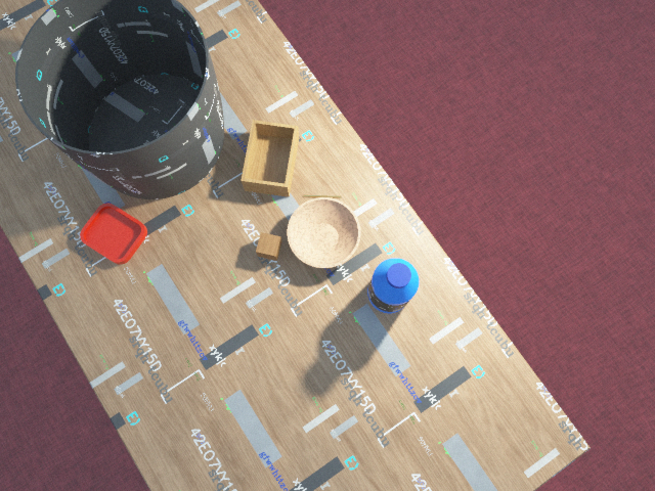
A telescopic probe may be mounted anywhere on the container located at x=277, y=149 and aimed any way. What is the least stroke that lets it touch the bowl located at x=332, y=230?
3.0 cm
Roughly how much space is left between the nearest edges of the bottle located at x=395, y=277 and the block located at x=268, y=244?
13.7 cm
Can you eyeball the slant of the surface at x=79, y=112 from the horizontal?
84 deg
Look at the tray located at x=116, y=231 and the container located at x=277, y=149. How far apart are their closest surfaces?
15.4 cm
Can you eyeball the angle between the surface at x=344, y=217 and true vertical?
44 deg
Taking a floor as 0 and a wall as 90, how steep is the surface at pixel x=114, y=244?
0 deg
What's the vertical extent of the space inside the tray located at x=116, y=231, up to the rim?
0.9 cm
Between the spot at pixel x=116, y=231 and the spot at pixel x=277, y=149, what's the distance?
26.7 cm
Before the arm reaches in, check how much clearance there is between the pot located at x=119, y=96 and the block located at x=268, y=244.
12.5 cm
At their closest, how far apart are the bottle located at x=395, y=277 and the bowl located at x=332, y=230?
4.1 cm
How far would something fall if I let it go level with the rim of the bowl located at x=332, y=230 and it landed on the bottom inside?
2.8 cm
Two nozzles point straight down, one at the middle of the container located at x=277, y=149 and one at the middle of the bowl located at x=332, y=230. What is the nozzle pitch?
14.0 cm
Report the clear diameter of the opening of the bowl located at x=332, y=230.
9.7 cm
